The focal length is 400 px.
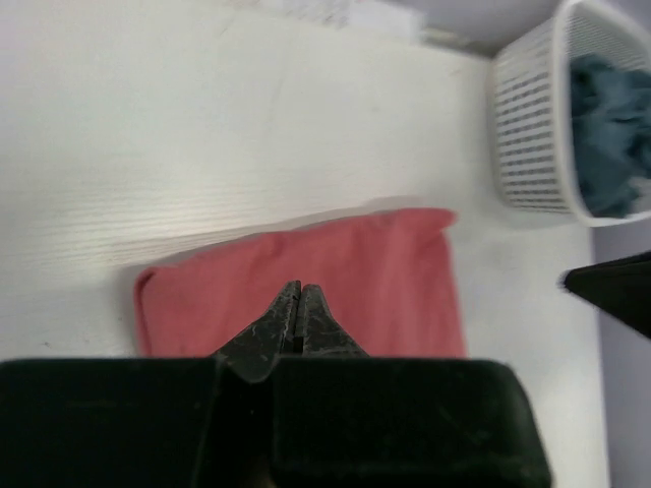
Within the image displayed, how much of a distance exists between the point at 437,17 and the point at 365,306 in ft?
1.039

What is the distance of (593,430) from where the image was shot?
64.0cm

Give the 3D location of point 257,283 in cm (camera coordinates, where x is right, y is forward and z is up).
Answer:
(-4.0, 26.8, -2.4)

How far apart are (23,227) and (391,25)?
13.74 inches

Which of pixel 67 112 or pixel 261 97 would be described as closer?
pixel 67 112

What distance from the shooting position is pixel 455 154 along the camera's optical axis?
0.426m

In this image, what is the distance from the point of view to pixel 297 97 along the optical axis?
1.013 feet

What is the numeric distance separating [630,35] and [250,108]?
1.727 feet

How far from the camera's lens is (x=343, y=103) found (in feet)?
1.101

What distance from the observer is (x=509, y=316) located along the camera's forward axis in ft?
1.606

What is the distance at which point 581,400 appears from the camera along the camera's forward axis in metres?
0.611

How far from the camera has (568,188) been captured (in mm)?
385

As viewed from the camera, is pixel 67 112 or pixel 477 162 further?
pixel 477 162

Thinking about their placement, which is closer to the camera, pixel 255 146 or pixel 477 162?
pixel 255 146

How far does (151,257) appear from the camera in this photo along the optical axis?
24.5cm

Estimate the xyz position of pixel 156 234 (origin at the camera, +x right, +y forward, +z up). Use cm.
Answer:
(-10.0, 24.7, 0.8)

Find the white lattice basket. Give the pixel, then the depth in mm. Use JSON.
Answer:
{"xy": [529, 133], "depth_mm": 403}

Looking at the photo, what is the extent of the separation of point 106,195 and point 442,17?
1.245 ft
